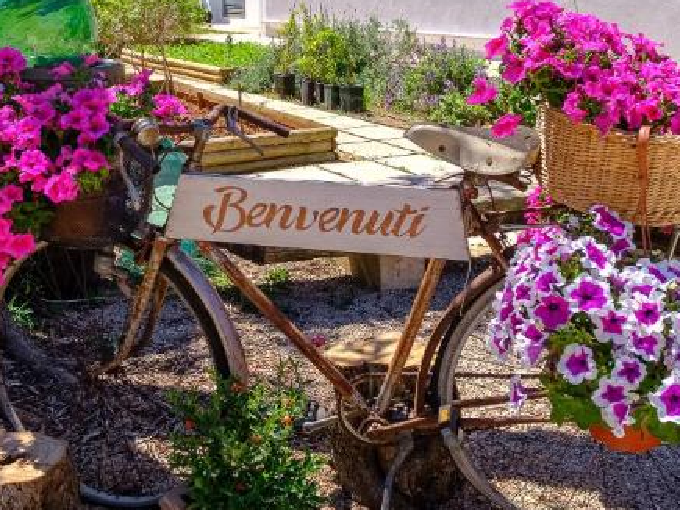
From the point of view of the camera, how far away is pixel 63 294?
4.41 metres

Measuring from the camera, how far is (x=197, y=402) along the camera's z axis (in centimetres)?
259

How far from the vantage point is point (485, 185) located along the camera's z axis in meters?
2.71

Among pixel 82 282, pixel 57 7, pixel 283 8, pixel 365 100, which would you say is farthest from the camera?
pixel 283 8

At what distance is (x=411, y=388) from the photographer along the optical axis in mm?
2946

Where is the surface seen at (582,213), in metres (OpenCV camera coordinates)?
(0.60, -0.11, 2.54)

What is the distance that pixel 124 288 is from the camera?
115 inches

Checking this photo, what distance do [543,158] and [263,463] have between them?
105 centimetres

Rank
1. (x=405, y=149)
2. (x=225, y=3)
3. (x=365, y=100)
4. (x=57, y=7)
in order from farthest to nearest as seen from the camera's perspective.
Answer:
1. (x=225, y=3)
2. (x=365, y=100)
3. (x=405, y=149)
4. (x=57, y=7)

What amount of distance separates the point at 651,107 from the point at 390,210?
659 millimetres

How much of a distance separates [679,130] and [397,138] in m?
5.52

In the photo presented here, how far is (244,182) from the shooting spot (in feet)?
8.38

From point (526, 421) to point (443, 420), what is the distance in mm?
254

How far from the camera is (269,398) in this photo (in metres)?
2.60

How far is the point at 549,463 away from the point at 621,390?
3.97 ft

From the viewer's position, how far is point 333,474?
3174mm

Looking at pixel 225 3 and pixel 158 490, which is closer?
pixel 158 490

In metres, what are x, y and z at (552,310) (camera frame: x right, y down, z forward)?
(0.47, 0.12, 2.27)

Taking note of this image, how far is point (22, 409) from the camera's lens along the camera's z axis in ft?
10.9

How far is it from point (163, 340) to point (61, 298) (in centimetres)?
55

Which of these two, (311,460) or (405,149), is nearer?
(311,460)

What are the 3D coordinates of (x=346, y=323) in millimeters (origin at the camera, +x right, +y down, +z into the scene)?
(22, 304, 4560)
